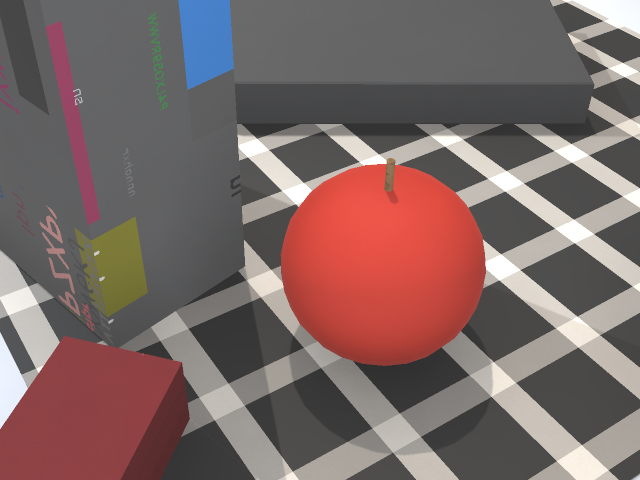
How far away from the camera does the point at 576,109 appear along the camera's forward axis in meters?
0.38

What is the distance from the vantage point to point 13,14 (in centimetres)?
21.0

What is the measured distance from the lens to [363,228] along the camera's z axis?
238 millimetres

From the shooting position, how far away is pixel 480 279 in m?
0.25

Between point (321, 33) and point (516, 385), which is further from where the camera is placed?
point (321, 33)

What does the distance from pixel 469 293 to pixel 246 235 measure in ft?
0.34

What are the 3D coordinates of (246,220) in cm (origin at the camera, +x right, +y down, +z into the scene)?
(-2.9, -0.8, 32.8)

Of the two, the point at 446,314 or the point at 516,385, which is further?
the point at 516,385

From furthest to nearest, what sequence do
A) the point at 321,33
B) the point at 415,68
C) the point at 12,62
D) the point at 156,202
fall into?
the point at 321,33, the point at 415,68, the point at 156,202, the point at 12,62

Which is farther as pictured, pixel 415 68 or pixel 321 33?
pixel 321 33

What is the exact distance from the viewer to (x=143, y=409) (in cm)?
22.6

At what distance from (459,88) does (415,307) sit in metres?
0.16

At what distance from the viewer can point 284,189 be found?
0.34 meters

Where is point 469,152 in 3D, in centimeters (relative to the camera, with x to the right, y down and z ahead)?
(6.5, -3.8, 36.6)

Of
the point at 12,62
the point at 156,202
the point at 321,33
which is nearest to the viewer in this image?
the point at 12,62

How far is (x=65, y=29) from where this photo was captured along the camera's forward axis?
205 mm

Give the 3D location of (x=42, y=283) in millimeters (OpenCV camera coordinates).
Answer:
(-97, 15, 295)

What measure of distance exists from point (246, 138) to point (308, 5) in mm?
95

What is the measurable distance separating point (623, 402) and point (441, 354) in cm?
5.8

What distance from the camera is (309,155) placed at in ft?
1.19

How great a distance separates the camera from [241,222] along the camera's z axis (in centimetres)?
29.3

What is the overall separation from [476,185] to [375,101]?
62 mm

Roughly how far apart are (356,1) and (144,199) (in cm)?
22.0
